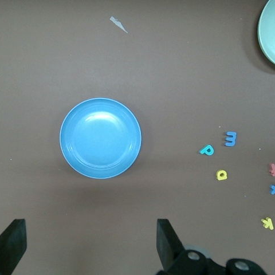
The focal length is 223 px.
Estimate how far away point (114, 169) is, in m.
0.554
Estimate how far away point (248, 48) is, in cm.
53.9
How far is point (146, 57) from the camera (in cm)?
54.0
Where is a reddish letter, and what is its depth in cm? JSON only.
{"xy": [272, 169], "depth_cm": 56.9}
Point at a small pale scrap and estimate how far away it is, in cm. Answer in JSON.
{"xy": [118, 24], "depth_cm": 53.1}
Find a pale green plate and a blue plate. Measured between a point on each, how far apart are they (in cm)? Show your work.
Pale green plate: at (270, 34), depth ≈ 53.1 cm
Blue plate: at (73, 160), depth ≈ 55.2 cm
Difference across the image ≈ 56.6 cm
Depth difference = 55.2 - 53.1 = 2.1 cm
Total distance = √(difference across the image² + depth difference²) = √(56.6² + 2.1²) = 56.6 cm
